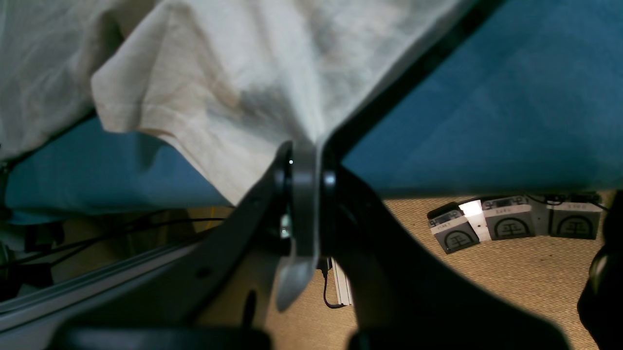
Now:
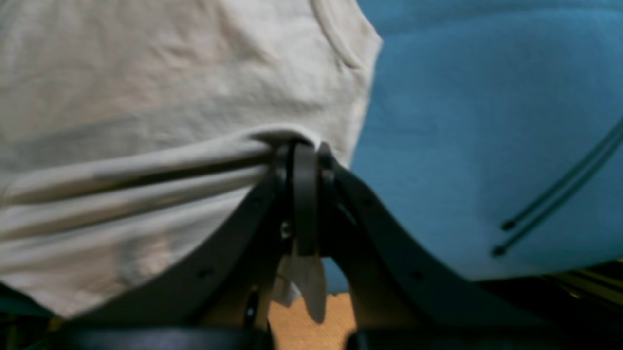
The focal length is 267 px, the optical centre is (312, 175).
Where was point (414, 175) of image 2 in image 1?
out of view
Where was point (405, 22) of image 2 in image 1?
out of view
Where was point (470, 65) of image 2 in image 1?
out of view
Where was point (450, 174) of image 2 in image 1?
out of view
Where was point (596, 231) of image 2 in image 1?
out of view
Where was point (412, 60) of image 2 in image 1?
out of view
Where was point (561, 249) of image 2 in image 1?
out of view
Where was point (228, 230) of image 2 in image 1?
on the gripper
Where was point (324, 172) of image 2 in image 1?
on the gripper
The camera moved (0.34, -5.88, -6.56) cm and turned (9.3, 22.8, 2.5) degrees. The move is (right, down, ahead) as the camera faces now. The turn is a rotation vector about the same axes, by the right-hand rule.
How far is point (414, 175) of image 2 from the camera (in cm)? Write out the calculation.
Match in image 1: out of view, so can't triangulate
Depth ≈ 17.1 cm
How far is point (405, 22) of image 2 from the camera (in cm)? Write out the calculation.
Match in image 1: out of view, so can't triangulate
Depth ≈ 17.6 cm
